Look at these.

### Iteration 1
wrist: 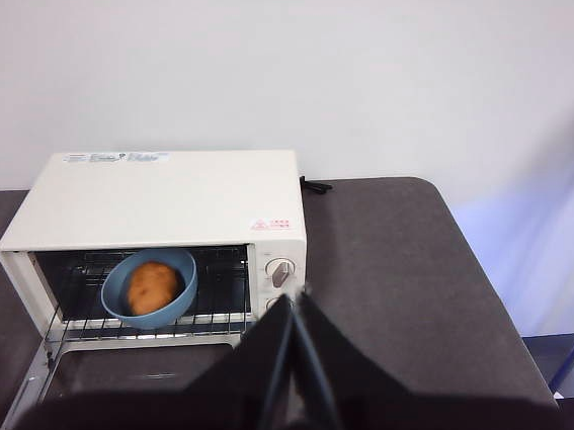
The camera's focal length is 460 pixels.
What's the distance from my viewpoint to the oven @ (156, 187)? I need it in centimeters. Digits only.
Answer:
61.9
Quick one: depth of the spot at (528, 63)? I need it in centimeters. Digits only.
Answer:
87.5
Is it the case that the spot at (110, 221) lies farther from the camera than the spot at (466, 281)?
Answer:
no

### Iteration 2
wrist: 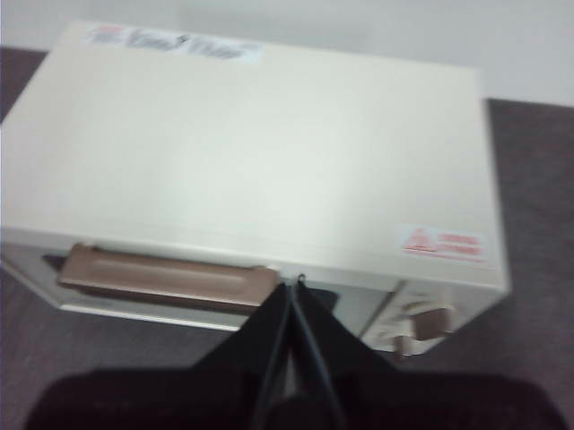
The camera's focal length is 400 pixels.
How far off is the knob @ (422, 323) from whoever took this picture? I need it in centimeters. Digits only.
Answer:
29.6
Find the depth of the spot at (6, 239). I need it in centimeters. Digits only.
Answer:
26.5
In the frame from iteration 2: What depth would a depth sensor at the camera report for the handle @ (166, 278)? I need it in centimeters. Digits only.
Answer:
25.2
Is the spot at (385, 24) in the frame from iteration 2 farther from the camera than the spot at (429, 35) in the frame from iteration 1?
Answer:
no
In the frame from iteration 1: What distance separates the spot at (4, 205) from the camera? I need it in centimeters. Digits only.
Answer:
88.6
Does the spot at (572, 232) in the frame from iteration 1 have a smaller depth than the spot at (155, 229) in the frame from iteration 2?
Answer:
no
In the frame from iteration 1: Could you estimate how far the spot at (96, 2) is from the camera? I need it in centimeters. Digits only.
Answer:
72.5
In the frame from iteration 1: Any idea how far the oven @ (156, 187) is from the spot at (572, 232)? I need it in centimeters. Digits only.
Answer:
112.4
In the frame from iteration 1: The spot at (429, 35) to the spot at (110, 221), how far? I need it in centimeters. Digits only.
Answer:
62.8
